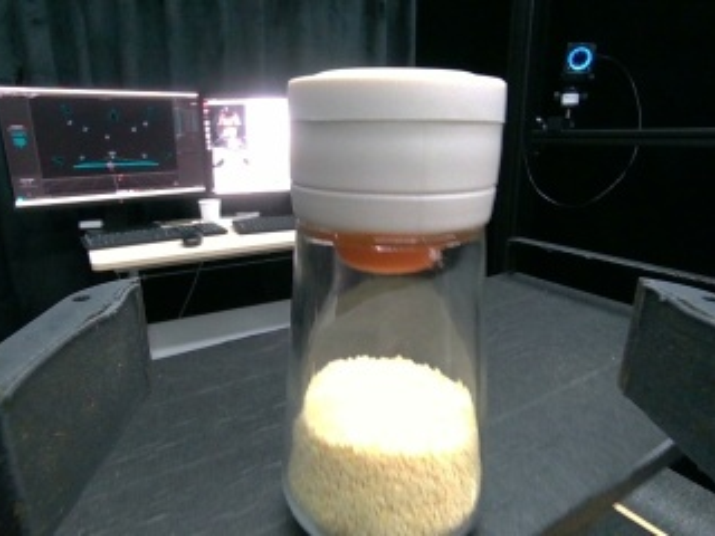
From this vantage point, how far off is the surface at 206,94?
I'd say 155.1 cm.
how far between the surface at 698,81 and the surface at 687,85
2.2 cm or so.
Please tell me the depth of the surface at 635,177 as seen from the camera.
Somewhere near 115.9 cm.
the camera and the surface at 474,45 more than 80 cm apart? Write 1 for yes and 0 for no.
1
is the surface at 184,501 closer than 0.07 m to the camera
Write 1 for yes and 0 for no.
0
